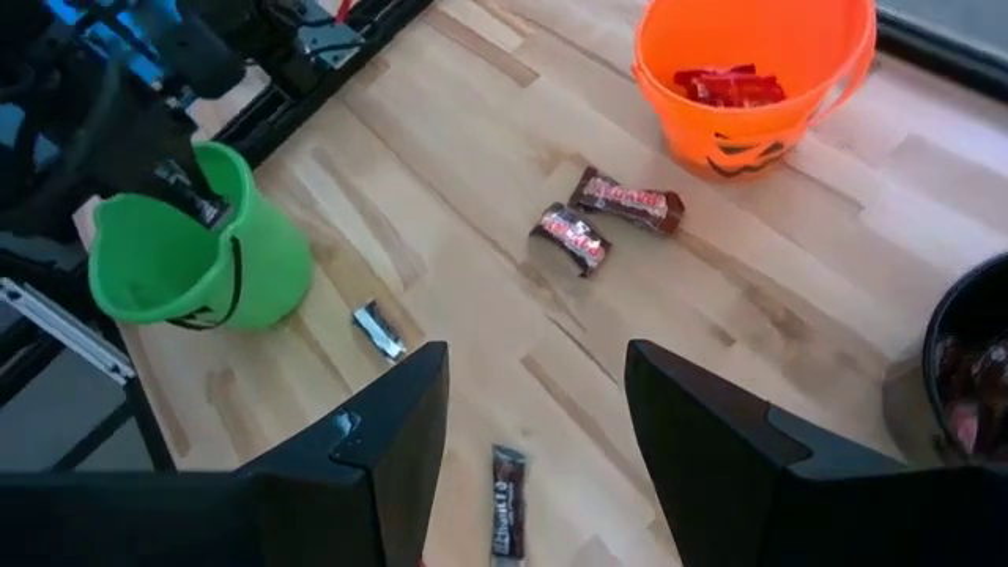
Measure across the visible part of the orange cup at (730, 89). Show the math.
Physical size ≈ 13.6 cm
Edge pixels: (641, 89), (856, 89)
Size in the image = 856 - 641 = 215 px
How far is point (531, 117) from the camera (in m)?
0.519
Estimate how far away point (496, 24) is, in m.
0.581
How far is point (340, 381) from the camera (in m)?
0.477
